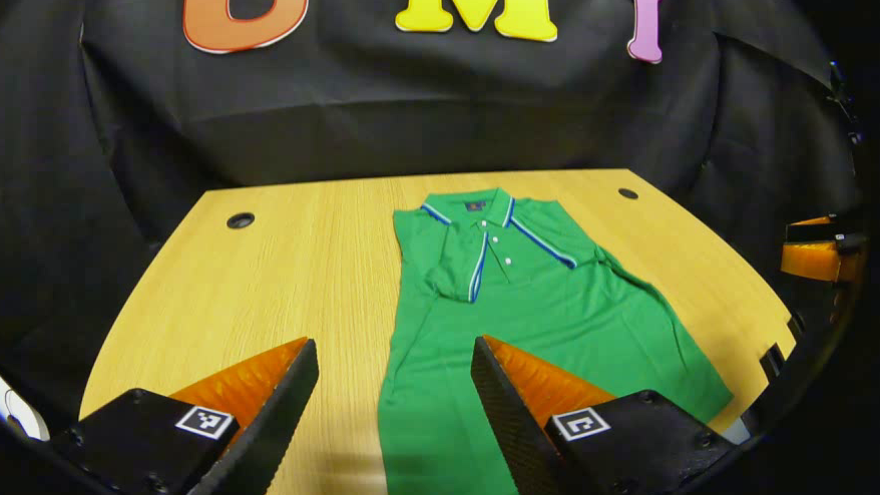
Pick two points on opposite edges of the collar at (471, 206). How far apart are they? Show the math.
True size ≈ 15.4 cm
Edge pixels: (423, 205), (513, 207)
Size in pixels = √((513 − 423)² + (207 − 205)²) = 90 px
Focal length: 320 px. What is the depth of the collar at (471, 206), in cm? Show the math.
Depth = focal length × true size ÷ size in pixels = 320 × 15.4 ÷ 90 = 54.8 cm
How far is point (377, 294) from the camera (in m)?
0.358
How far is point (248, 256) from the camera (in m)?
0.417
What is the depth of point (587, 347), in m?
0.269
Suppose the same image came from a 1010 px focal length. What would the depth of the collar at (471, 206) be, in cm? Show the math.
Depth = focal length × true size ÷ size in pixels = 1010 × 15.4 ÷ 90 = 172.8 cm
